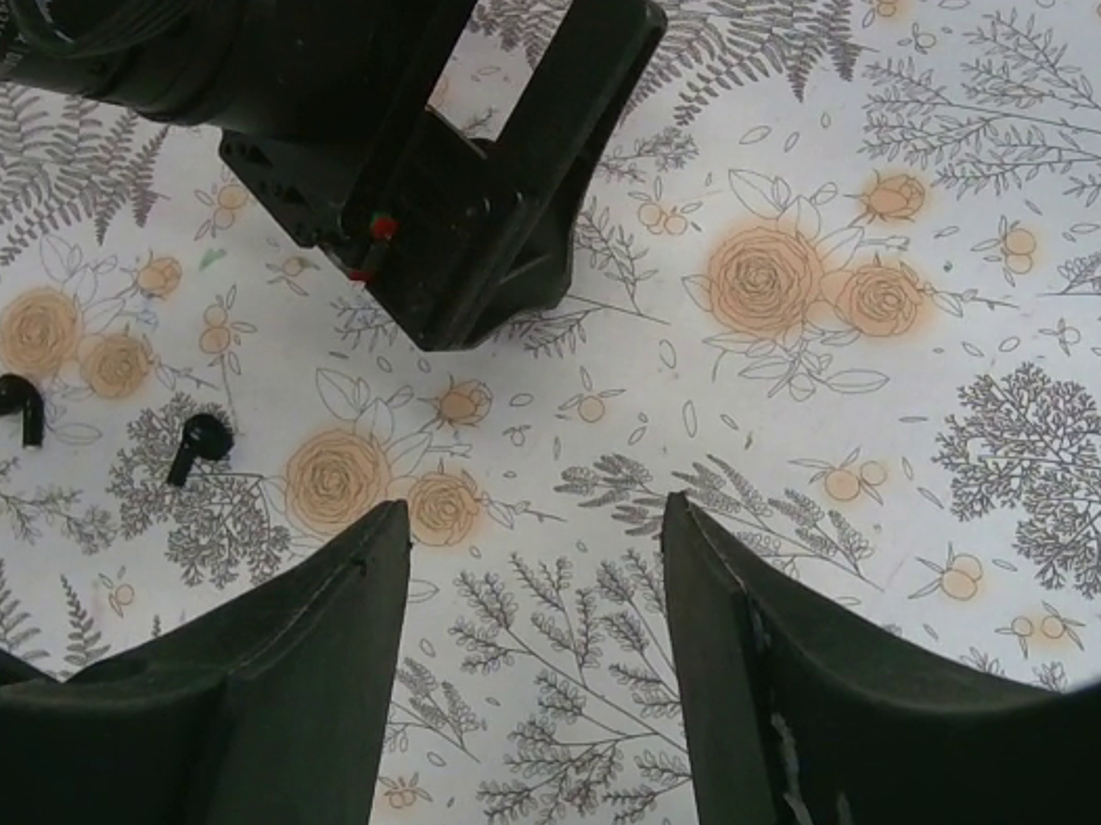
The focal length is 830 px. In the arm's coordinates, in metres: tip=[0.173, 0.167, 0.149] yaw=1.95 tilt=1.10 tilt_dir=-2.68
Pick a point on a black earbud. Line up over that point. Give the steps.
Black earbud: at (13, 396)
Where the gripper would land: (603, 561)
Offset right in the image ≈ -0.230 m
Offset up in the image ≈ 0.064 m
Image right, in the arm's axes = (cos(yaw), sin(yaw)) = (cos(1.95), sin(1.95)) = (-0.370, 0.929)
Image up, in the arm's axes = (-sin(yaw), cos(yaw)) = (-0.929, -0.370)
Move = offset right · image right + offset up · image up = -0.230 · (-0.370, 0.929) + 0.064 · (-0.929, -0.370) = (0.026, -0.237) m
Goal = tip + move = (0.173, 0.167) + (0.026, -0.237) = (0.199, -0.070) m
Length of the move = √(0.026² + (-0.237)²) = 0.238 m
Already lined up (within 0.02 m)? 0.238 ≥ 0.02, so no
